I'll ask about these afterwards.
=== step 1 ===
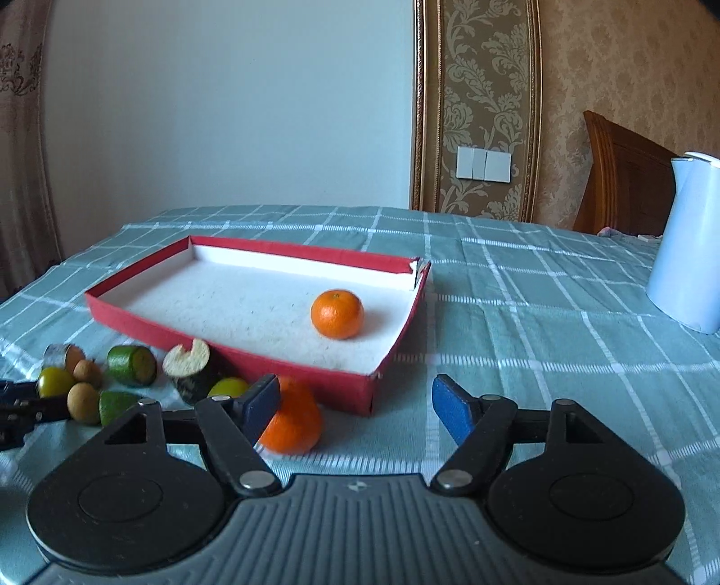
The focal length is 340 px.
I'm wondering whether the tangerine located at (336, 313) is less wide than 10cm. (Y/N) Y
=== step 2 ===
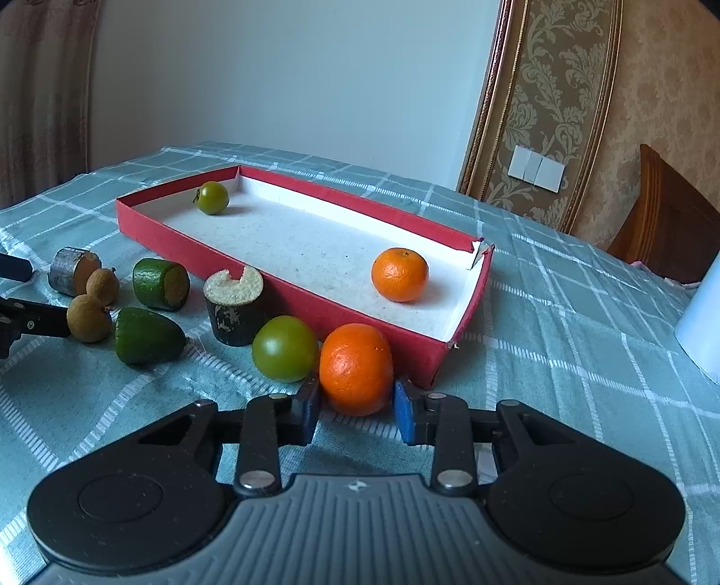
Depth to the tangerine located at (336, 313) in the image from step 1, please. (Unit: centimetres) 26.4cm
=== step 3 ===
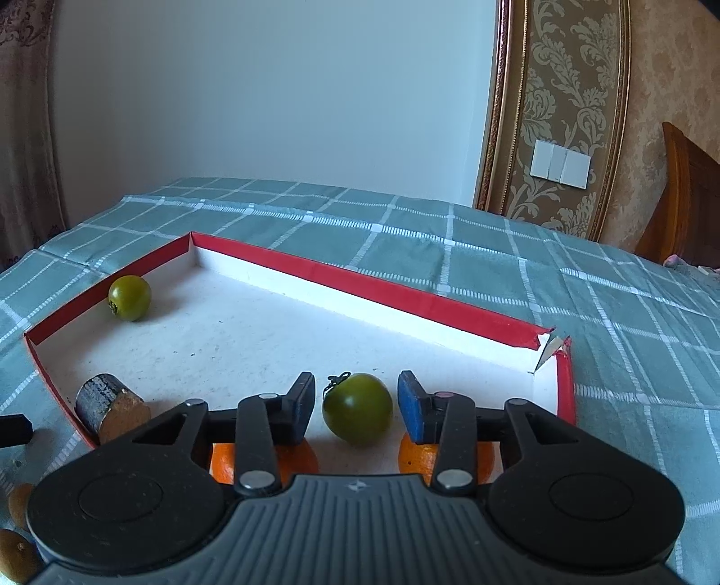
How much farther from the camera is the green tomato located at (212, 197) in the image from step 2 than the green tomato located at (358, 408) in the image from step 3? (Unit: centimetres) 16.6cm
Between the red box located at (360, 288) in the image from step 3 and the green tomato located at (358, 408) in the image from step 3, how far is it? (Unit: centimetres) 10.8cm
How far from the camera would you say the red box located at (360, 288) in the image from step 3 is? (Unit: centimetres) 23.9cm
